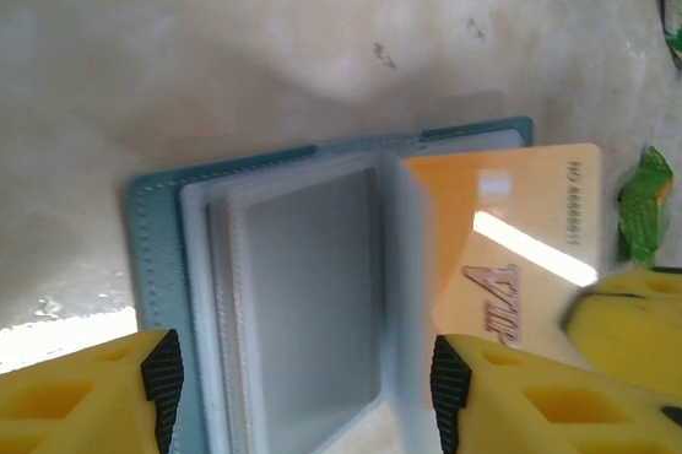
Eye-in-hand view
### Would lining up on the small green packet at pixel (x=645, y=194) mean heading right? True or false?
true

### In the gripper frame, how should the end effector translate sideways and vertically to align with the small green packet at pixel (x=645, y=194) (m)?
0.220 right; 0.073 down

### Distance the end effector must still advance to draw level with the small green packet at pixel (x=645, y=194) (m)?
0.208

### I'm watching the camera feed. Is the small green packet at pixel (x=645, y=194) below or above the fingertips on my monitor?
above

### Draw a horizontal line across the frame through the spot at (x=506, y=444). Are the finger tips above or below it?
above

